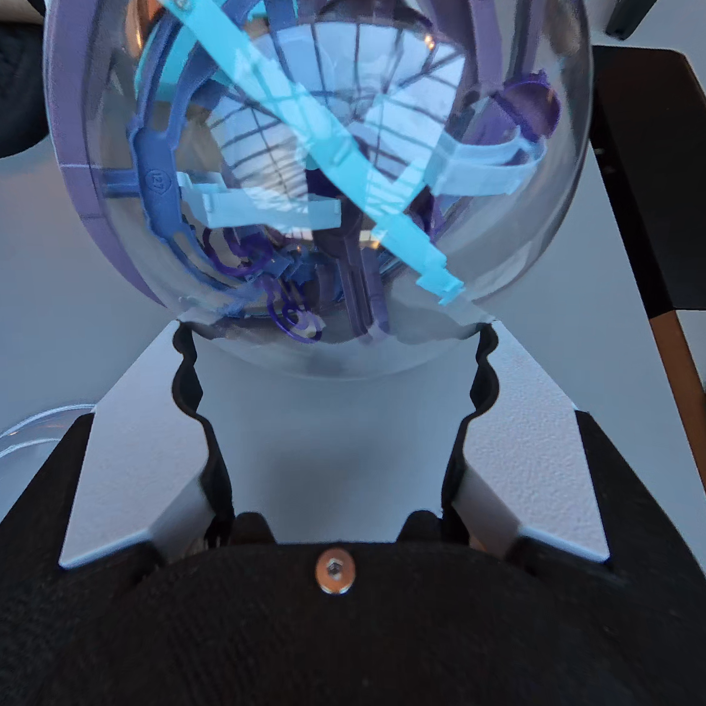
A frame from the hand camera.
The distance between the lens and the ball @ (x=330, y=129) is 7 cm.
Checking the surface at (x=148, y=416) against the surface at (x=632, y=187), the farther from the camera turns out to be the surface at (x=632, y=187).
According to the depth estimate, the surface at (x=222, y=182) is 8 cm from the camera.
